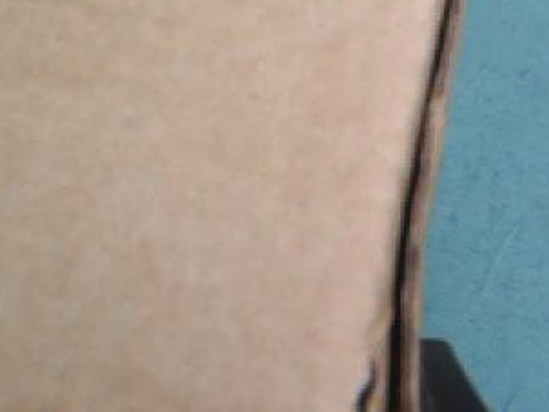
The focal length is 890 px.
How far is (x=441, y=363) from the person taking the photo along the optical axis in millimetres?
111

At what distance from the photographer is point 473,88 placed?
29.2 centimetres

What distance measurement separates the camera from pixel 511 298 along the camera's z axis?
27.5 centimetres

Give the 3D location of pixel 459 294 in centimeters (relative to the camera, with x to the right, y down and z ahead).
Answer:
(5.8, 2.8, 27.6)

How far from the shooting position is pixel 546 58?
0.960 feet

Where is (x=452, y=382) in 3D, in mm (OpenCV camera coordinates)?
(21, 21, 105)

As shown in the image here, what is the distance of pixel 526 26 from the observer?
0.971ft

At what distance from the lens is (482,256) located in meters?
0.278

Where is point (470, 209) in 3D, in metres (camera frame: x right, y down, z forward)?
(0.063, 0.001, 0.282)

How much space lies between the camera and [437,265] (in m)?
0.279

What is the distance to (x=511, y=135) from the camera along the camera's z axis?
11.31 inches

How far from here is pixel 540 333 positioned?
10.67 inches
